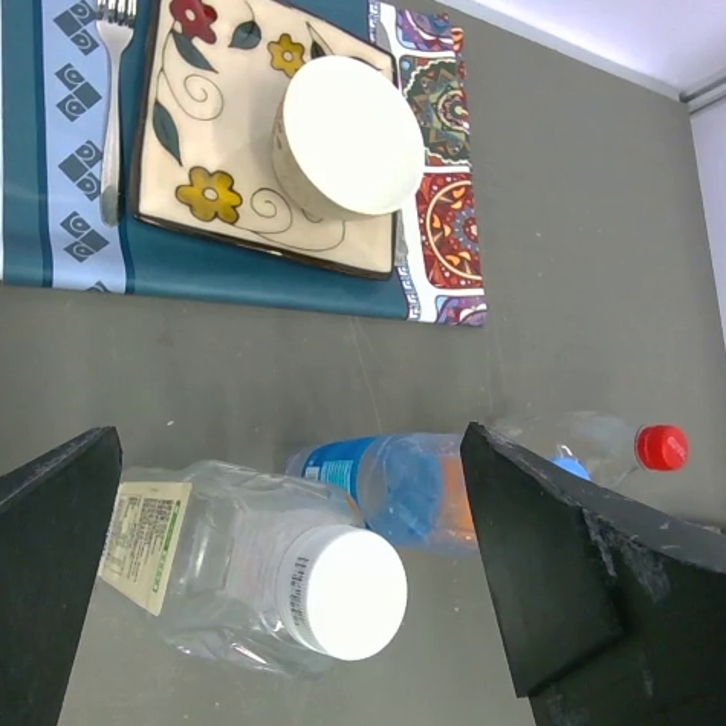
Q: If your gaze crosses the photo side to side and lands on the red cap @ (662, 444) earlier than the bottle @ (257, 570), which edge is it heading toward, left or right?
A: Left
Q: With fake shallow focus locked on the nearest part of the scene, which of the red cap @ (662, 444) or the bottle @ (257, 570) would look softer?
A: The red cap
Q: Is the fork @ (112, 20) inside a full-height crop that spans from the image's right edge to the gripper?
A: No
Q: Which of the bottle @ (257, 570) or the red cap @ (662, 444) does not have the other one to its right, from the camera's view?
A: The red cap
Q: Suppose the wrist-camera picture is spun 180 degrees. Of the fork @ (112, 20) or the bottle @ (257, 570), which ends up closer to the image's bottom?
A: The fork
